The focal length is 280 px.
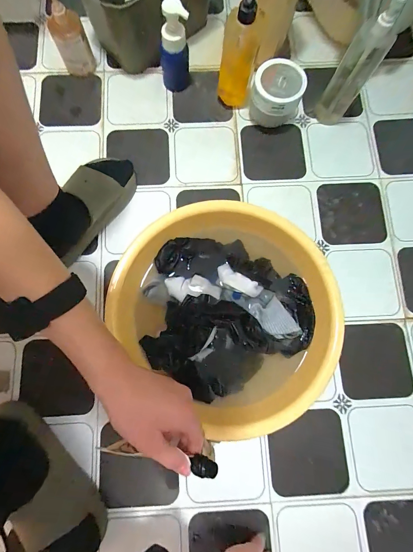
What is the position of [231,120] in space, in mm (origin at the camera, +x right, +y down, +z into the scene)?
(56, -357, 630)

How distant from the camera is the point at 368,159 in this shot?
65.6 cm

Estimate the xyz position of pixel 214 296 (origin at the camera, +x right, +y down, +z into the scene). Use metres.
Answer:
(0.012, 0.035, 0.474)

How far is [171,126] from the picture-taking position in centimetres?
60.9

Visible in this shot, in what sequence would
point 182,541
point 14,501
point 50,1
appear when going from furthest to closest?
point 50,1 > point 182,541 > point 14,501

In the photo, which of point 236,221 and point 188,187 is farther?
point 188,187

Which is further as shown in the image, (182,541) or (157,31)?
(157,31)

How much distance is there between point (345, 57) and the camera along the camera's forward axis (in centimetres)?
50.9

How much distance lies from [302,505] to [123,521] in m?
0.306

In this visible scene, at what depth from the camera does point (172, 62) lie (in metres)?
0.623

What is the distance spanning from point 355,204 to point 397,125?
0.227m

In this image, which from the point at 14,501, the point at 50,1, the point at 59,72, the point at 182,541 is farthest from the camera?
the point at 59,72

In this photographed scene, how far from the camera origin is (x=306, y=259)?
457mm

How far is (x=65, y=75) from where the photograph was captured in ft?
2.045

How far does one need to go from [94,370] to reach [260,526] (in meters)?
0.435

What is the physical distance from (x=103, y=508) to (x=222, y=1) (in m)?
1.295

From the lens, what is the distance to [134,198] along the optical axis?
1.898 ft

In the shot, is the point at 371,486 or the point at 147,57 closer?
the point at 371,486

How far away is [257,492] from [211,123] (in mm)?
738

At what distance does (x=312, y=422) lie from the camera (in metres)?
0.526

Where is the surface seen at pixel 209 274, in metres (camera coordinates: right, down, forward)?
(0.004, -0.003, 0.482)

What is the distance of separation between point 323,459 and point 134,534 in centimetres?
34.8

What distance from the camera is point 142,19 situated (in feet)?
1.864
